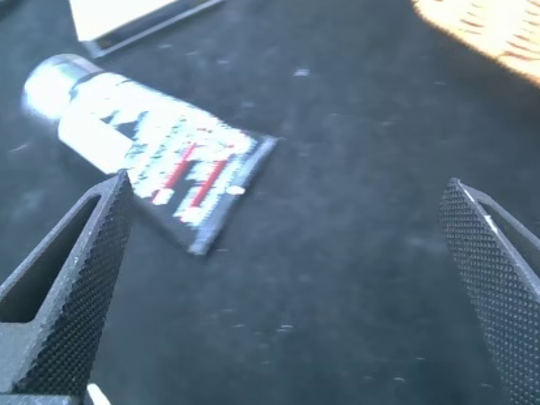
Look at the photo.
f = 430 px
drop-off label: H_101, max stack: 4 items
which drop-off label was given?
The drop-off label is H_101.
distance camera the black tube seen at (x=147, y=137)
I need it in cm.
22.8
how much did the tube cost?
Can't tell from the photo.
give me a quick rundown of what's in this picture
A blurry squeeze tube with a silvery cap lies on a dark surface between two textured gripper fingers, with a pale flat-edged object at the top left and a tan, dark-streaked item at the top right.
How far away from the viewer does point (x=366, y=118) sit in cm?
23.6
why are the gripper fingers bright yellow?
They're dark grey or black, not yellow.
